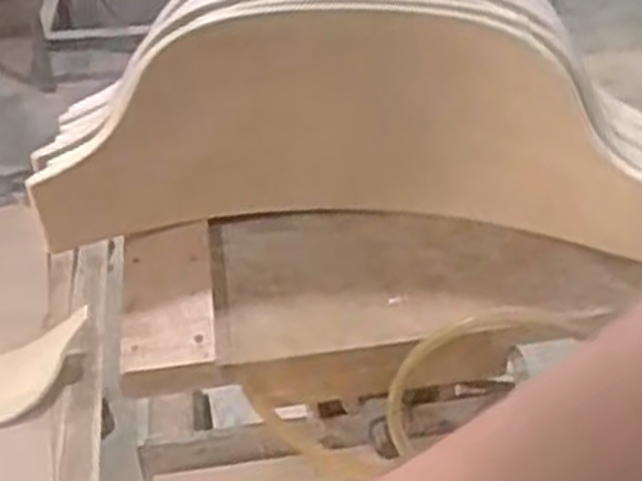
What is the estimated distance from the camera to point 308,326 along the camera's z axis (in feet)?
2.466

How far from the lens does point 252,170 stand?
2.793ft

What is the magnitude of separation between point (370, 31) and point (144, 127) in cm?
19.4

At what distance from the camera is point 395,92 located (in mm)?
834

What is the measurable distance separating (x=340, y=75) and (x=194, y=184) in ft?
0.499

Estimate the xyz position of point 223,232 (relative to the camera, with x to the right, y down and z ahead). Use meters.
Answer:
(-0.082, -0.006, 0.847)

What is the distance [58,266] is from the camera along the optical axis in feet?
6.589

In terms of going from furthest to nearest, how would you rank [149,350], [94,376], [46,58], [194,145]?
[46,58]
[94,376]
[194,145]
[149,350]

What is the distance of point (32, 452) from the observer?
68.92 inches

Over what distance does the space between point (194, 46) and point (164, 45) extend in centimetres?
2.8

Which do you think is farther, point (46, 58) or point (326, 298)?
point (46, 58)

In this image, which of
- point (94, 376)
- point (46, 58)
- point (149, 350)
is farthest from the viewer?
point (46, 58)

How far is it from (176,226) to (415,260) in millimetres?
206

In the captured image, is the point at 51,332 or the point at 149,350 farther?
the point at 51,332

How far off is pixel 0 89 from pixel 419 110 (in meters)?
2.181

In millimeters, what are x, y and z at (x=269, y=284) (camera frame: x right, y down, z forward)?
(-40, 35, 785)

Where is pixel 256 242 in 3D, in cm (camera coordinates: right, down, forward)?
(-5.4, 0.1, 83.4)

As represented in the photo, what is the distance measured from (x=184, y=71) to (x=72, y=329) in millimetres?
1248

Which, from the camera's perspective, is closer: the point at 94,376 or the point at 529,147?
the point at 529,147

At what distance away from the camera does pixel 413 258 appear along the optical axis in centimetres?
78.9

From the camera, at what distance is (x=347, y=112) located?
835 millimetres

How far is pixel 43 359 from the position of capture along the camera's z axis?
1.915 m

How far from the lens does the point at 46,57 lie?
2797mm
